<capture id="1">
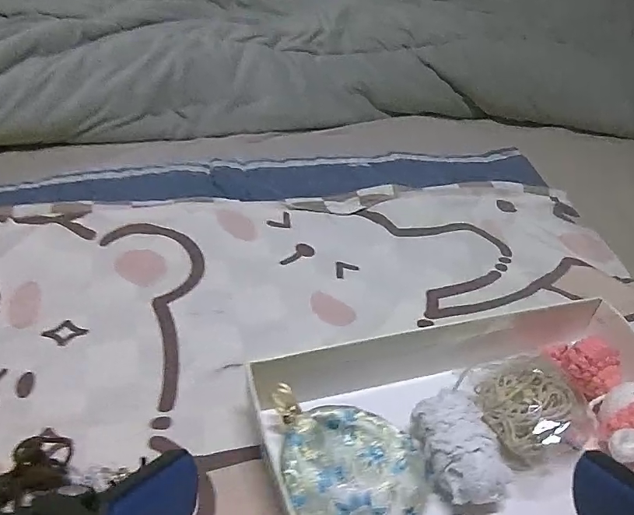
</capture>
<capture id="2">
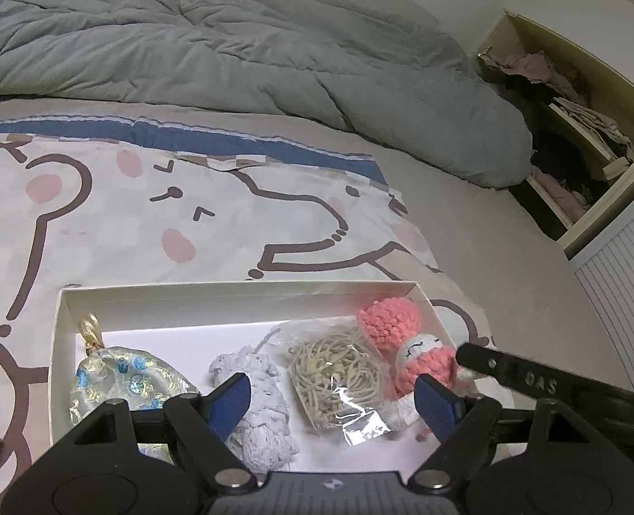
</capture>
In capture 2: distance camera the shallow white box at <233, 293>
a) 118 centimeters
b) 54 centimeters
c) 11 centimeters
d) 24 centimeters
d)
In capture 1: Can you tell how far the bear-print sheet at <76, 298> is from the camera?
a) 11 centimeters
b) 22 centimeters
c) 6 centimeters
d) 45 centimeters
d)
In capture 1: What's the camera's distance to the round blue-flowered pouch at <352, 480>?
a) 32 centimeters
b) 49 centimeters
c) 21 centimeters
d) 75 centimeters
a)
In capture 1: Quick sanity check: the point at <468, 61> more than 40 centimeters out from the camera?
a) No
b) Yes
b)
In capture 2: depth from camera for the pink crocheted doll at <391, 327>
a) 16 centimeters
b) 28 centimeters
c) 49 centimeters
b)
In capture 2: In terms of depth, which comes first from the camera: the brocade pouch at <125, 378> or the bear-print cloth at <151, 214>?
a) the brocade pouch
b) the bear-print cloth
a)
